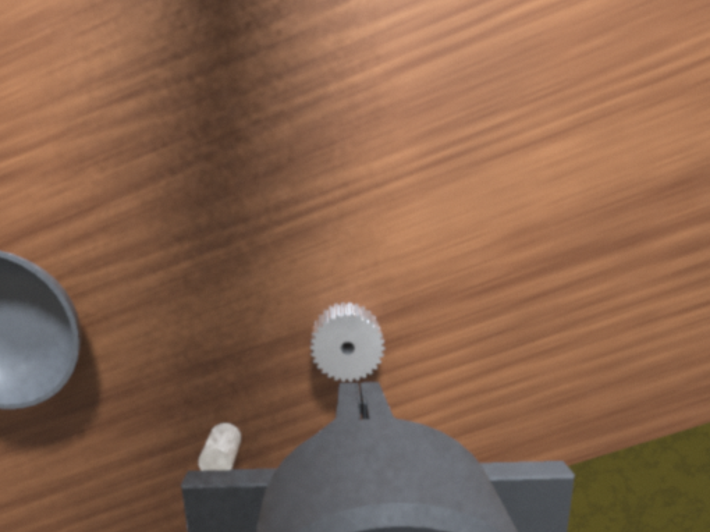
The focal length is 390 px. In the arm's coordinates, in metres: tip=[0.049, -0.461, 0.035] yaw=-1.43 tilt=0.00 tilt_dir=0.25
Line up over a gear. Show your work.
Gear: pixel (340, 332)
Spot straight below the gripper: (349, 329)
Error right in the image ~ -0.005 m
Error up in the image ~ -0.001 m
Image right, in the arm's axes = (cos(yaw), sin(yaw)) = (cos(-1.43), sin(-1.43)) = (0.140, -0.990)
Image up, in the arm's axes = (-sin(yaw), cos(yaw)) = (0.990, 0.140)
Move = error right * image right + error up * image up = -0.005 * (0.140, -0.990) + (-0.001) * (0.990, 0.140) = (-0.002, 0.005) m
Target = tip + move = (0.049, -0.461) + (-0.002, 0.005) = (0.047, -0.456) m
Length of the move = sqrt((-0.002)**2 + 0.005**2) = 0.005 m
Lined up before the move (within 0.02 m)? 0.005 < 0.02, so yes
